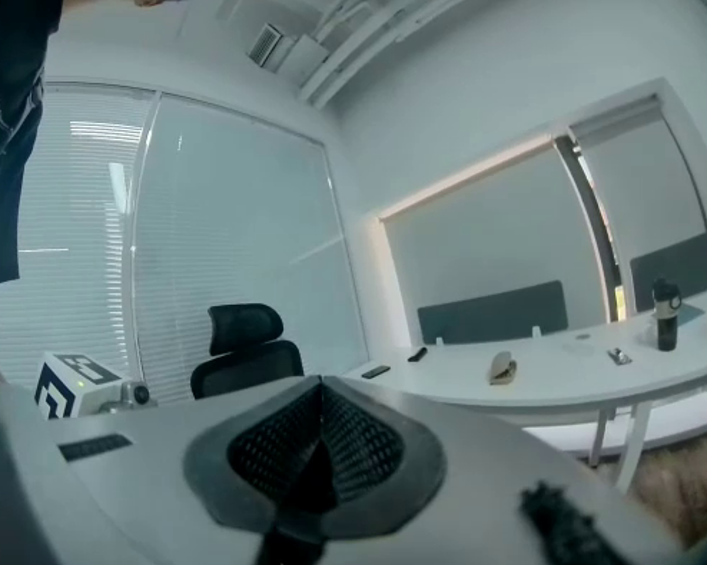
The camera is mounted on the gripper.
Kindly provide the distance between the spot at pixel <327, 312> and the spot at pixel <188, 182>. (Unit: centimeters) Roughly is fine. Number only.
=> 97
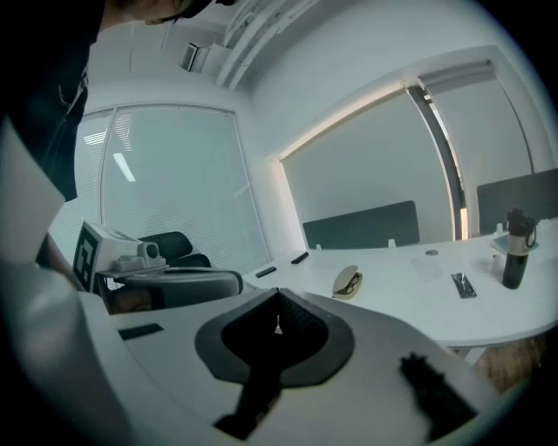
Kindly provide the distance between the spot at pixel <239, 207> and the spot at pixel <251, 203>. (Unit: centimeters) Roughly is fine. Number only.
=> 13
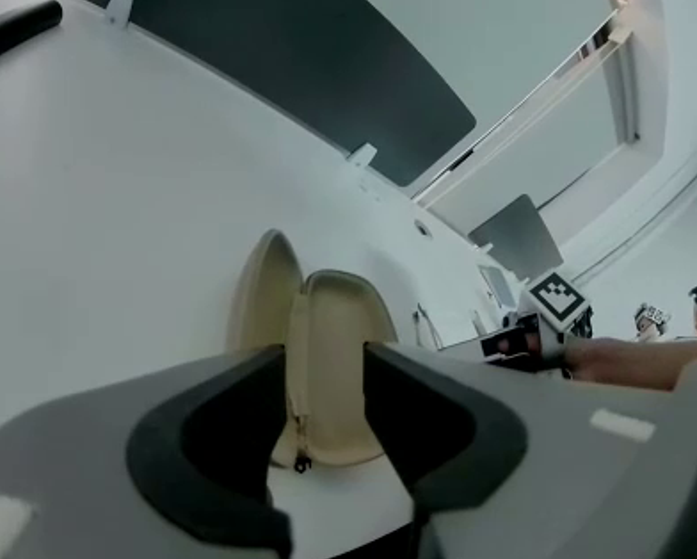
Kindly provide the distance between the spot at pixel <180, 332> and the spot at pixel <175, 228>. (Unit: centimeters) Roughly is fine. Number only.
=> 9
